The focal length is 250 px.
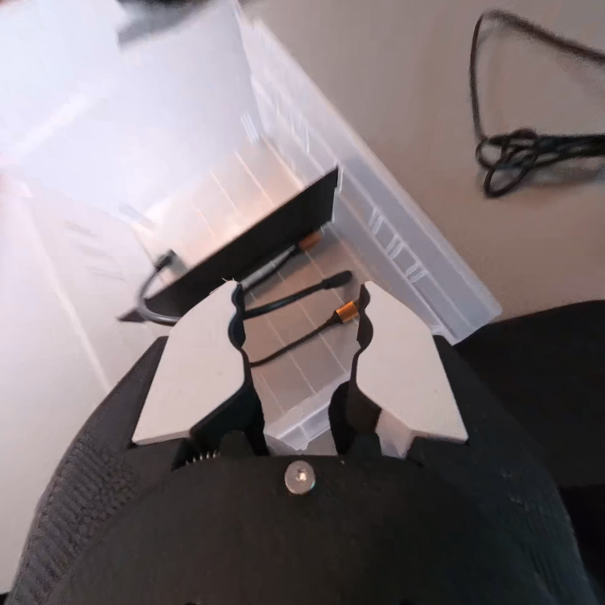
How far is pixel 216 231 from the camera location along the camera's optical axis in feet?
0.892

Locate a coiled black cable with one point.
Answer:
(520, 153)

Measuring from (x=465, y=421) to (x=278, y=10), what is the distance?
44.8 cm

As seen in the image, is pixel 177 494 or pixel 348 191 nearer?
pixel 177 494

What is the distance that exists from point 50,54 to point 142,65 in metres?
0.311

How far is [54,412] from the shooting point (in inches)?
10.83

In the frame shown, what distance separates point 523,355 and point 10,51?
714 millimetres

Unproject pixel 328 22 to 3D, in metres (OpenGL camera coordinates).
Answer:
(0.030, 0.319, -0.289)

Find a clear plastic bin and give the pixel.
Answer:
(402, 249)

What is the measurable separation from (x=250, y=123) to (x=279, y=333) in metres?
0.221

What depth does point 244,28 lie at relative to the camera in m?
0.191

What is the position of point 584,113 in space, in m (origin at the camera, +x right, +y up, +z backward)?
(0.266, 0.179, -0.240)

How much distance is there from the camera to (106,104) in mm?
192

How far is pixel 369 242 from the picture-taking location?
210mm

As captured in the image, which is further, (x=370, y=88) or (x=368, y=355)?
(x=370, y=88)

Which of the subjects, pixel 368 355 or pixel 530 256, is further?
pixel 530 256

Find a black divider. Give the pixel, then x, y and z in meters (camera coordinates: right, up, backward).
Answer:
(262, 239), at (-0.033, 0.052, -0.206)

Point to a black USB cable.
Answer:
(294, 296)

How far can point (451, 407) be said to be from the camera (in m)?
0.066

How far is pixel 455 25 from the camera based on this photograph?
0.881ft

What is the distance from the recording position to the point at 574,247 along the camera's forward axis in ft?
0.738
